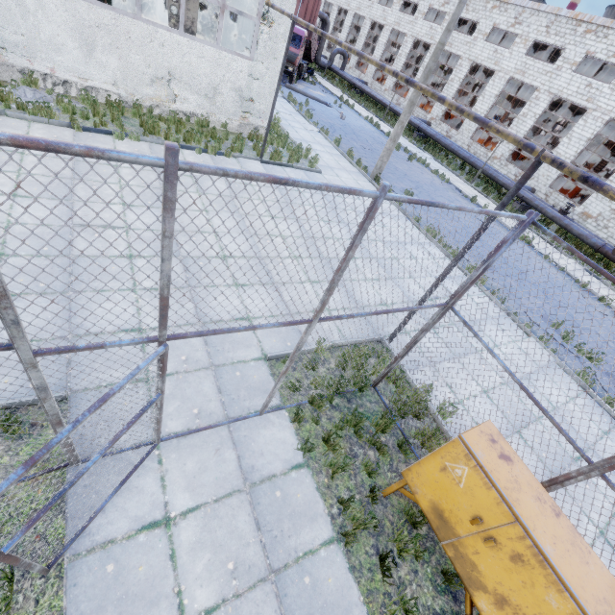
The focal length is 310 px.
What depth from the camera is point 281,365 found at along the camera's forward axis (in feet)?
19.3

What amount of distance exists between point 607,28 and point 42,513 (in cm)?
3583

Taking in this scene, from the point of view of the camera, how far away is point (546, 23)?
23.9m

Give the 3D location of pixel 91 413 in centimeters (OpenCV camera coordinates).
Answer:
(-147, 72, 210)

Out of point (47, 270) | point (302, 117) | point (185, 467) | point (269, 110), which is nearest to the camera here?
point (185, 467)

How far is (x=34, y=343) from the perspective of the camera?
4.61m

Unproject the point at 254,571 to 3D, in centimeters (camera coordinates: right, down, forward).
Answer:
(-64, 315, 368)

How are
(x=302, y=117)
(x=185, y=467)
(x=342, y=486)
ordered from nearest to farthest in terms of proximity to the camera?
(x=185, y=467), (x=342, y=486), (x=302, y=117)

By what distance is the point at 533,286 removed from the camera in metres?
13.3

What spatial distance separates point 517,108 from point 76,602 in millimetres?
57935

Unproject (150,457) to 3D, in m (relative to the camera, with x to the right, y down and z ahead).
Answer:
(-2.10, 2.01, 4.11)

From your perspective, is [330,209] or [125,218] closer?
[125,218]

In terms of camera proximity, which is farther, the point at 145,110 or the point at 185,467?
the point at 145,110

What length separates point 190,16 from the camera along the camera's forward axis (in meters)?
10.6

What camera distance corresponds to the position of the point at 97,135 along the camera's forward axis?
945 centimetres

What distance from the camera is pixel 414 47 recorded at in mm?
35031

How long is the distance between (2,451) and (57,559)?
146 cm

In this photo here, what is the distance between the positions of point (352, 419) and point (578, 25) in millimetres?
33819

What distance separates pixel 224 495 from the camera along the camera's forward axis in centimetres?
411

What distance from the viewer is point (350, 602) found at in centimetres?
378

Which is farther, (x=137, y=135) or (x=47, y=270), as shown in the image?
(x=137, y=135)

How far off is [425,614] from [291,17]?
1429cm

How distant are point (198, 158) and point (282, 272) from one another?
20.0 ft
